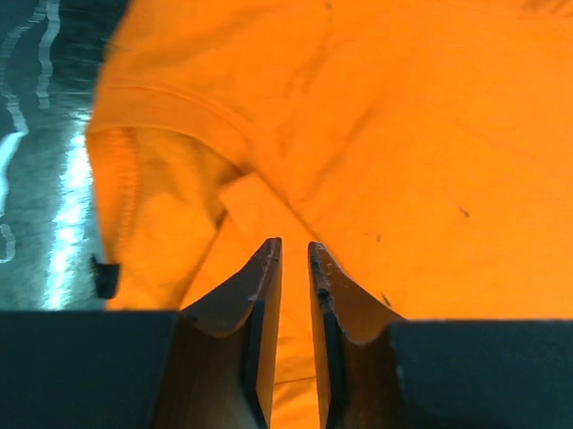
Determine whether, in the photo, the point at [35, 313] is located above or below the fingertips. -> below
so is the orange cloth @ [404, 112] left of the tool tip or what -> no
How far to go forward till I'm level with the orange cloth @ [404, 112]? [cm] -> about 10.5 cm
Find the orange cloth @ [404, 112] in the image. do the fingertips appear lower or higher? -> lower
